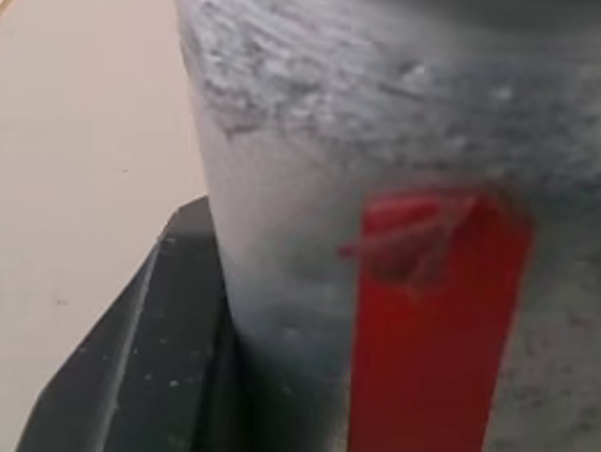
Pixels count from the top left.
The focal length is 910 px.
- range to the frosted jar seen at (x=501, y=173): 53 millimetres
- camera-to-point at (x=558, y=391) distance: 60 millimetres
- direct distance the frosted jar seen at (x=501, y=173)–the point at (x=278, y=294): 18 millimetres
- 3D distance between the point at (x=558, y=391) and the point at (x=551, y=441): 5 millimetres
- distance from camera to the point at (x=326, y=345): 62 millimetres
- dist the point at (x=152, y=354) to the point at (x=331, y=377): 13 millimetres
